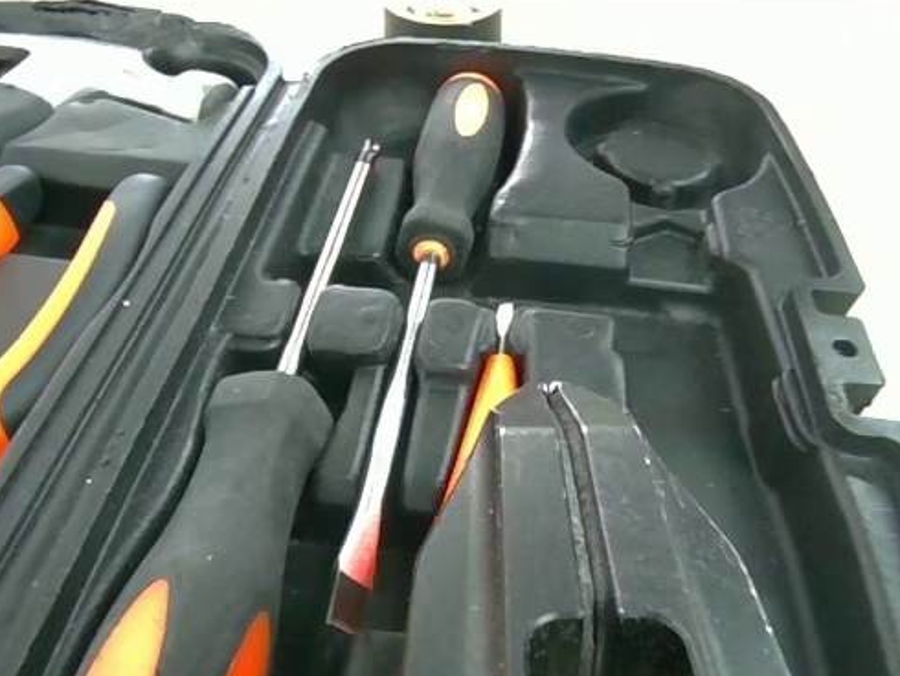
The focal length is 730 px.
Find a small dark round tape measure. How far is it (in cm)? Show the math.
Location: (443, 10)
Edge pixels: (386, 5), (500, 11)
Size in pixels = sqrt((500 - 386)**2 + (11 - 5)**2) = 114 px
Physical size ~ 4.4 cm
Distance from the camera = focal length * physical size / size in pixels = 730 * 4.4 / 114 = 28.2 cm
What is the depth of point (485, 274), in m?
0.173
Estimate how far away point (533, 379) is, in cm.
14.0
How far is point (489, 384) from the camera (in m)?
0.142
